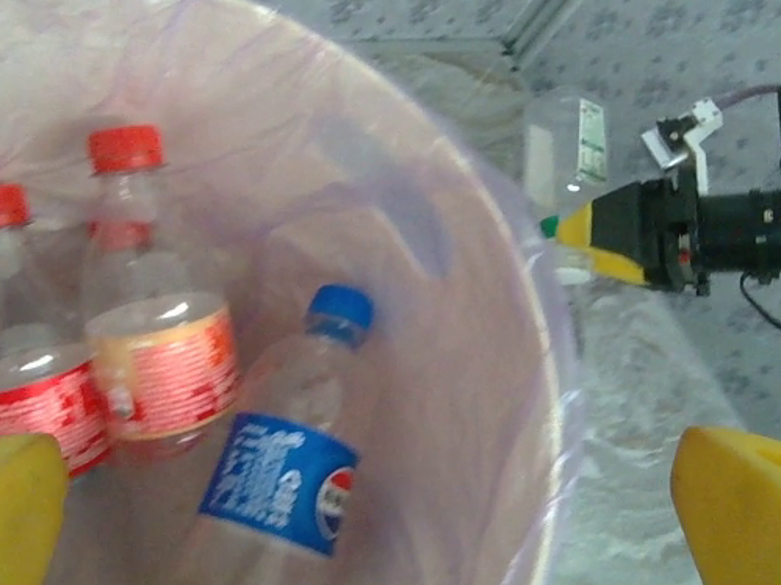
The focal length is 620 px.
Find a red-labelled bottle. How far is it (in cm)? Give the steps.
Pixel: (155, 312)
Edge pixels: (120, 126), (182, 450)
Apparent span = √((182 − 120)² + (450 − 126)²) = 330 px
Real span ≈ 14.0 cm
Depth = focal length × real span ÷ apparent span = 620 × 14.0 ÷ 330 = 26.3 cm
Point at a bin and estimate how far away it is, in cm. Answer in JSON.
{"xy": [315, 175], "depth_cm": 27.5}
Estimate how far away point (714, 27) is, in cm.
69.3
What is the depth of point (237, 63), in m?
0.248
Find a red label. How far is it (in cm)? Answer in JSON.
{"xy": [58, 405], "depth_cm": 25.9}
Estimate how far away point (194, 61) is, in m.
0.247
